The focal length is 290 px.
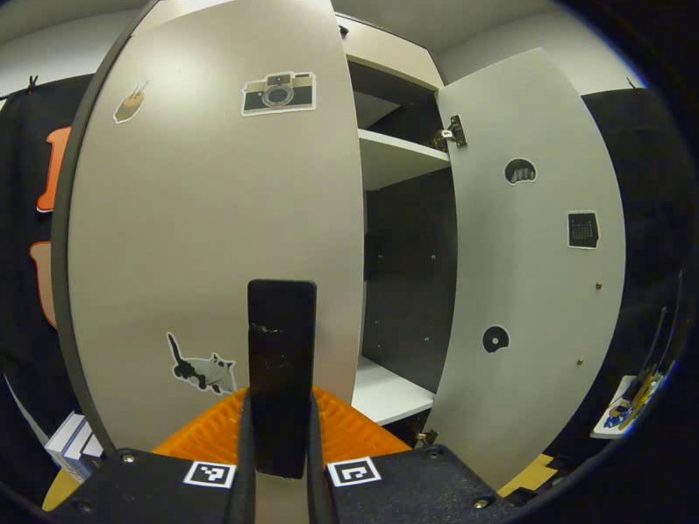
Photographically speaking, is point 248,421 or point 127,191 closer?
point 248,421

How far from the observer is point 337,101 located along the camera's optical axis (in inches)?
7.16

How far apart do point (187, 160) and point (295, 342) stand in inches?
6.02

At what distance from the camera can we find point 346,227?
0.18m

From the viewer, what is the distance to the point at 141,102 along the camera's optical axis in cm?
13.8

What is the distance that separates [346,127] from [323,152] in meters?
0.03

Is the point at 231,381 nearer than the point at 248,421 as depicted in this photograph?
No

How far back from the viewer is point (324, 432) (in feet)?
0.31

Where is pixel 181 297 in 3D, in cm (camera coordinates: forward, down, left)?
(15.9, 2.8, 10.9)

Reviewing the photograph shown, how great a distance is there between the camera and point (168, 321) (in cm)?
15.7

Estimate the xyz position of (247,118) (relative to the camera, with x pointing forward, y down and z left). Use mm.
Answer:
(169, -119, 67)

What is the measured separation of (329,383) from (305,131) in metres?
0.20

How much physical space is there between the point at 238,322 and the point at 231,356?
2.8cm

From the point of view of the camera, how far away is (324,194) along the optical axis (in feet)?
0.58

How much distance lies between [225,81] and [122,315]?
221 mm

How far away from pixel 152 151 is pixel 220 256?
0.338ft

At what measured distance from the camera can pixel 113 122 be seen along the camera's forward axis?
0.14m

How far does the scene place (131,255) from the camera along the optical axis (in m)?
0.15

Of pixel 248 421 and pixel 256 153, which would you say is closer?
pixel 248 421

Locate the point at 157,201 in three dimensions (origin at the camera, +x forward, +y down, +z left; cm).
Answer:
(15.1, -4.7, 12.6)

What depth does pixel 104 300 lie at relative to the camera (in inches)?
5.69
